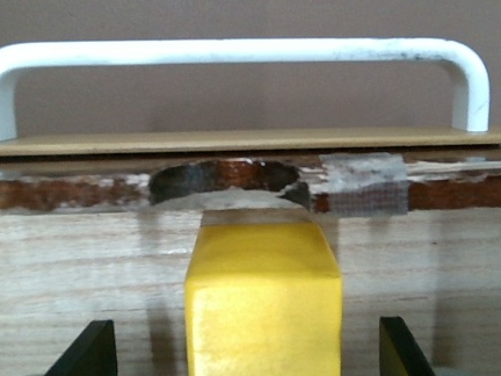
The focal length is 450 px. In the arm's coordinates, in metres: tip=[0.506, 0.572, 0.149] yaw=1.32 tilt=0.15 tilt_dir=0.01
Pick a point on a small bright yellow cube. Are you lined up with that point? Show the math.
Small bright yellow cube: at (263, 313)
Going straight down, the gripper lands at: (248, 326)
Gap right in the picture ≈ 0.006 m
Gap up in the picture ≈ 0.019 m
Picture right, in the arm's axes = (cos(yaw), sin(yaw)) = (cos(1.32), sin(1.32)) = (0.248, 0.969)
Picture up, in the arm's axes = (-sin(yaw), cos(yaw)) = (-0.969, 0.248)
Move = gap right * picture right + gap up * picture up = 0.006 * (0.248, 0.969) + 0.019 * (-0.969, 0.248) = (-0.017, 0.011) m
New position = tip + move = (0.506, 0.572) + (-0.017, 0.011) = (0.489, 0.583) m
Length of the move = sqrt((-0.017)^2 + 0.011^2) = 0.02025 m
Lined up (within 0.02 m)? 0.02025 >= 0.02, so no
